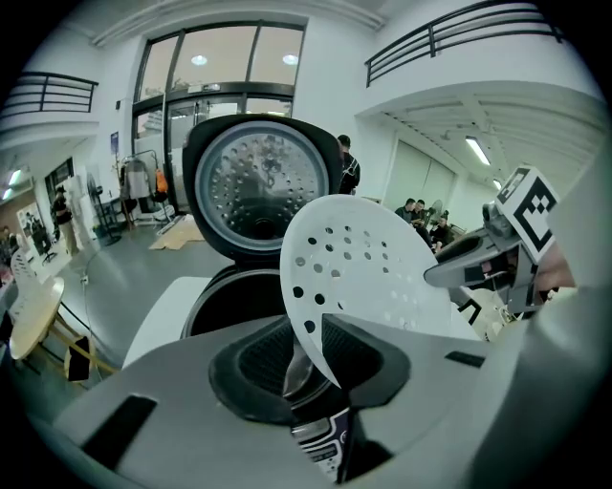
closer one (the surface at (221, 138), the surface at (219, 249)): The surface at (221, 138).
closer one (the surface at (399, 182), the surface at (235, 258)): The surface at (235, 258).
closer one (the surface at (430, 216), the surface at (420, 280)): The surface at (420, 280).
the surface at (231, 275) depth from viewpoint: 26 cm.
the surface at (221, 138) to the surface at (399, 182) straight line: 419 cm.
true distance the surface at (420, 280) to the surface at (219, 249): 34 cm.
